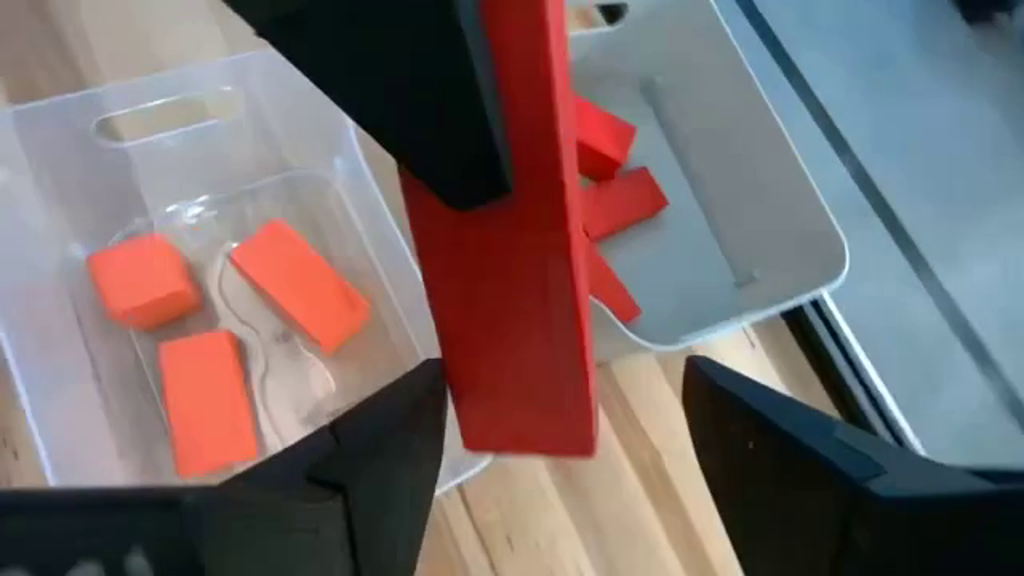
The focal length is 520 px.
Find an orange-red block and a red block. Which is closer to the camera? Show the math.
Orange-red block: pixel (215, 445), depth ≈ 22.4 cm
Red block: pixel (624, 200), depth ≈ 32.3 cm
Compare the depths: 22.4 < 32.3
Closer: orange-red block
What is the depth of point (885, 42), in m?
1.805
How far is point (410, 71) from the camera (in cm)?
6.2
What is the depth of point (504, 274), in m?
0.088
